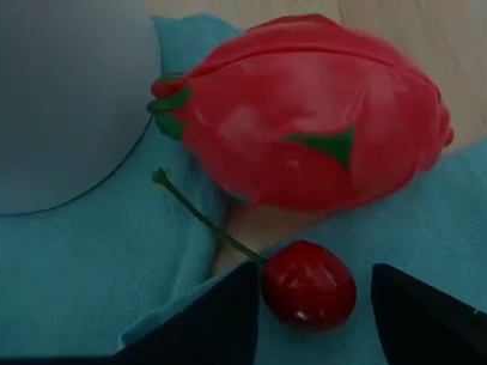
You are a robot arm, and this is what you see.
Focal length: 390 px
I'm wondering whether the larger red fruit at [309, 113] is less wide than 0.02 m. Nope.
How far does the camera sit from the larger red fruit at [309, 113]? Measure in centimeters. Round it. 8 cm.
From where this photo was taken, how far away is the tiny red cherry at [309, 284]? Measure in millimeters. 94 mm.
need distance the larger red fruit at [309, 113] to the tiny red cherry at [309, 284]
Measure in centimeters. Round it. 4 cm.
